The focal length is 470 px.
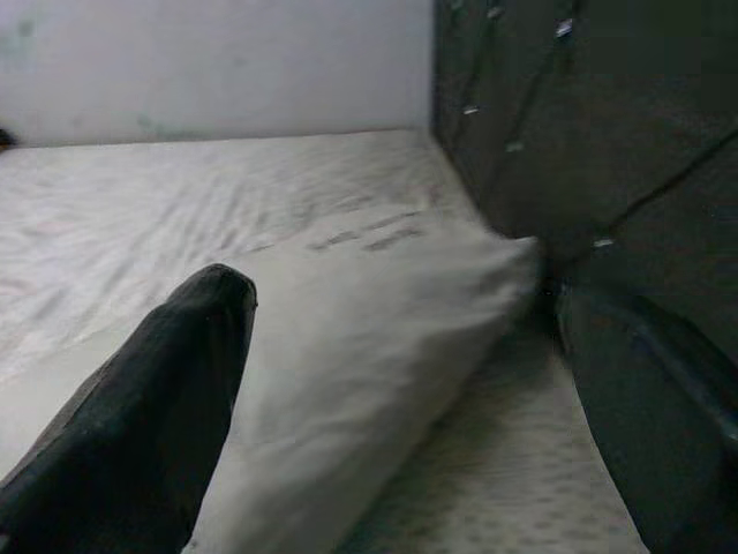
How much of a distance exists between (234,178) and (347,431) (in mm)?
895

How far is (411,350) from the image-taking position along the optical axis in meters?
0.43

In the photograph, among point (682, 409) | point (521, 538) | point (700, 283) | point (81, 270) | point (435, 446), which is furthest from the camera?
point (81, 270)

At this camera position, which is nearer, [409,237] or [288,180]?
[409,237]

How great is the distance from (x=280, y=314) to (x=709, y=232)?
0.34m

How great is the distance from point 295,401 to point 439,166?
0.87 metres

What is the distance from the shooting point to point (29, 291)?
0.76 meters

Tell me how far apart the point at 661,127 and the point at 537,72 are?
0.860ft

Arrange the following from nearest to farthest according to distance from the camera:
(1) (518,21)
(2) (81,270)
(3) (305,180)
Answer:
(1) (518,21)
(2) (81,270)
(3) (305,180)

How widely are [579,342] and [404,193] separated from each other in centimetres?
93.5

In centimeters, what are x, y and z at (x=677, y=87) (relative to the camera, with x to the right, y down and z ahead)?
(23.7, -14.2, 36.2)

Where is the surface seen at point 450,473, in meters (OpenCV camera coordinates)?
(0.079, 0.199, 0.461)

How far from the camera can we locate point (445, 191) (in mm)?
1010

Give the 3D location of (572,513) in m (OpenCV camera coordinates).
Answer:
(0.183, 0.218, 0.425)

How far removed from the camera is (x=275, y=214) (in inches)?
37.85

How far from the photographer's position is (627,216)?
0.43 m

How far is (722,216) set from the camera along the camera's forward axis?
32.6cm

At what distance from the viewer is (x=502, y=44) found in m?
0.73

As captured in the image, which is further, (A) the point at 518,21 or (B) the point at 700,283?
(A) the point at 518,21

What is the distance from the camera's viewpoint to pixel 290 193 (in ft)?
3.41

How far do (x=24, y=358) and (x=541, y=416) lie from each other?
0.66m

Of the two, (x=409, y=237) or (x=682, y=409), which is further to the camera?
(x=409, y=237)

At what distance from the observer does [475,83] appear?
2.877ft
